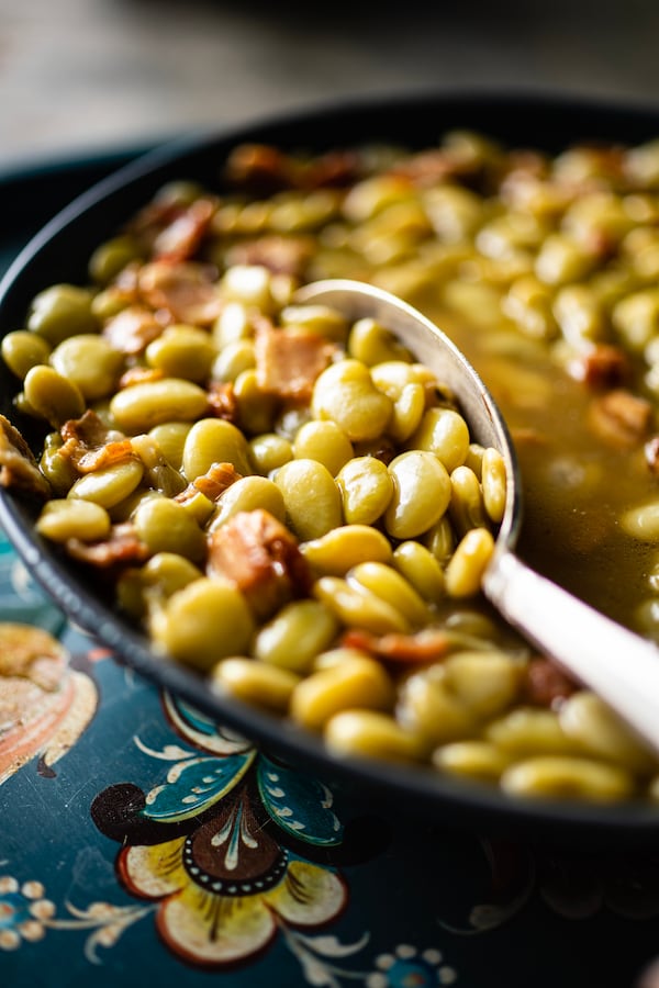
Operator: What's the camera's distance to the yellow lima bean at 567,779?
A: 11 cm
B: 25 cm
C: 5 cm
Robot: B
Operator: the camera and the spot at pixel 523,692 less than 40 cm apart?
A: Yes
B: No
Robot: A
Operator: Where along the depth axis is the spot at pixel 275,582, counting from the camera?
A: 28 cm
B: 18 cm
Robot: A
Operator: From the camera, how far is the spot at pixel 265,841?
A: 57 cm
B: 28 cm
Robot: B
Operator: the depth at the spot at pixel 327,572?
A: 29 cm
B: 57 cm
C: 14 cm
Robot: A
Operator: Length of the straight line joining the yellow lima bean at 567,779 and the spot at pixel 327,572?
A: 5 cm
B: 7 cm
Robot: B
